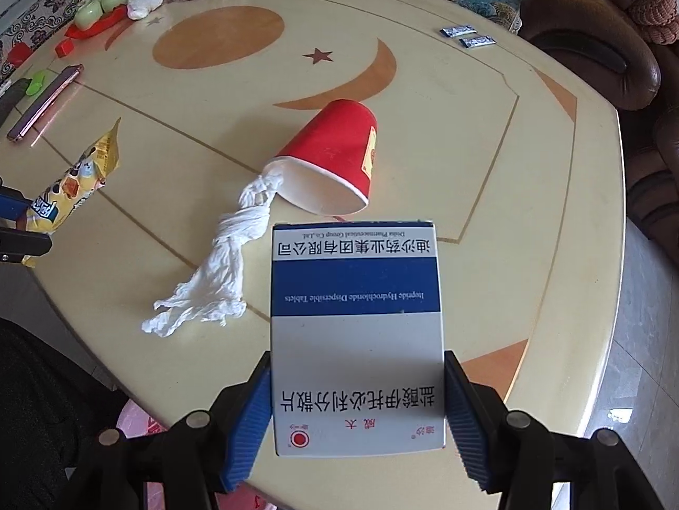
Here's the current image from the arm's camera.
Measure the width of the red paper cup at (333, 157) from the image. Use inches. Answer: 3.7
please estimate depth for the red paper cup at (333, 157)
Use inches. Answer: 8.4
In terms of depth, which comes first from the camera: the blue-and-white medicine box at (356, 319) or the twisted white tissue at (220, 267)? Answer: blue-and-white medicine box
